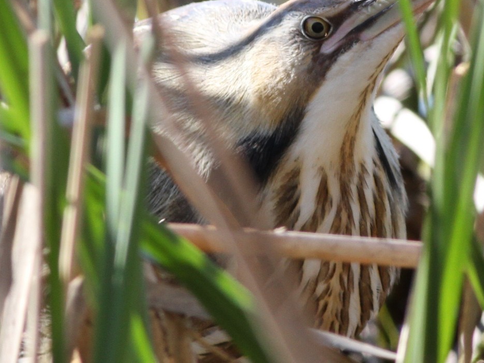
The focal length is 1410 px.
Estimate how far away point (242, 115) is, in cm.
71.2
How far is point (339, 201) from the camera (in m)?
0.736
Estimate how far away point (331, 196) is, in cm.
73.2
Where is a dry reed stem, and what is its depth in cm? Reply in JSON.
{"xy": [352, 248], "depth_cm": 59.3}
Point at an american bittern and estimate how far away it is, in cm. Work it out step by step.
Position in the image: (300, 118)
Endpoints: (272, 6), (356, 333)
Span in pixels = sqrt((356 - 272)^2 + (333 - 6)^2) = 338 px
Physical span ≈ 17.1 cm
Distance = focal length * physical span / span in pixels = 1410 * 17.1 / 338 = 71.3 cm
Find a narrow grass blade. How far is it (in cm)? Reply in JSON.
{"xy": [404, 8], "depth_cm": 56.2}
